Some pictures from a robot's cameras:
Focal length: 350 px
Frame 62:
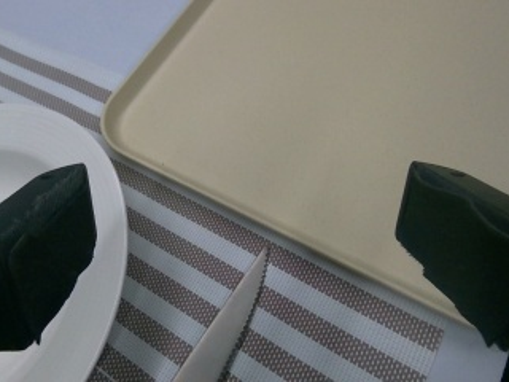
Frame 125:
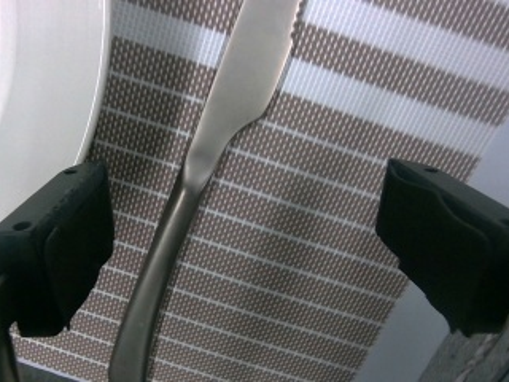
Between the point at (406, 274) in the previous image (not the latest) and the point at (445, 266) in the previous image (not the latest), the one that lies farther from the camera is the point at (406, 274) in the previous image (not the latest).
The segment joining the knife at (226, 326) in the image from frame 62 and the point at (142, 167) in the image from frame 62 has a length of 11.3 cm.
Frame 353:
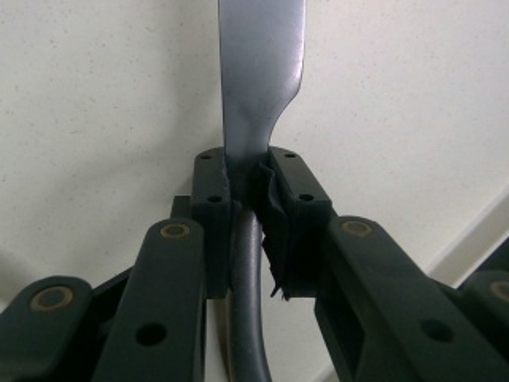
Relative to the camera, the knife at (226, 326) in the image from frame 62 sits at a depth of 16.6 cm.
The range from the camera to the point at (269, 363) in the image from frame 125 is 15.9 cm.
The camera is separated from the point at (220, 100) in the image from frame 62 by 23.8 cm.
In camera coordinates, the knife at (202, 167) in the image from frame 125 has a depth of 13.0 cm.
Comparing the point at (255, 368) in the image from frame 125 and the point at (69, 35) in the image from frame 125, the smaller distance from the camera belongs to the point at (69, 35) in the image from frame 125.
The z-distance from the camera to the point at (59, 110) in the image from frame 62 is 24.7 cm.
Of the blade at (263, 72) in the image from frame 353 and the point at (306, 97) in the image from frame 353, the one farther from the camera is the point at (306, 97) in the image from frame 353.
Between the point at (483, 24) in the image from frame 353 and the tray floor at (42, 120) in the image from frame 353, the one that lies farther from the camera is the point at (483, 24) in the image from frame 353.
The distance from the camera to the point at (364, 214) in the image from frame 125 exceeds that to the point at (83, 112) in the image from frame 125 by 4.1 cm.
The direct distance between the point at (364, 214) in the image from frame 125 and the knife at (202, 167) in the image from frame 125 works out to 6.5 cm.
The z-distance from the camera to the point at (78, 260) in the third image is 11.1 cm.
